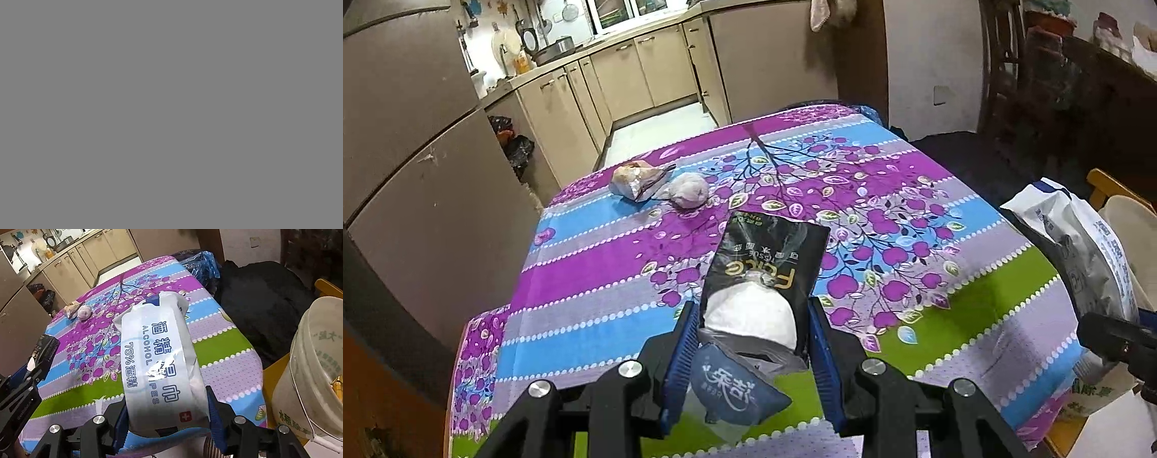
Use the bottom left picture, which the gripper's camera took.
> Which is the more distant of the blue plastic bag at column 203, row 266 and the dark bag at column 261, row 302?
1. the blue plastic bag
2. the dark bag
1.
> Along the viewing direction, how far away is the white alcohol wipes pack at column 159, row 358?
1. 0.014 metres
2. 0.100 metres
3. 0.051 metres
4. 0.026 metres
2.
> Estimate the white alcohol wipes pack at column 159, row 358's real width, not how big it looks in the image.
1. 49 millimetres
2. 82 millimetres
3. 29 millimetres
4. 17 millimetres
1.
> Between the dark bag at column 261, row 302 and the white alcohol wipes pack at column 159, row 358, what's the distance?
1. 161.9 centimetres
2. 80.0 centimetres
2.
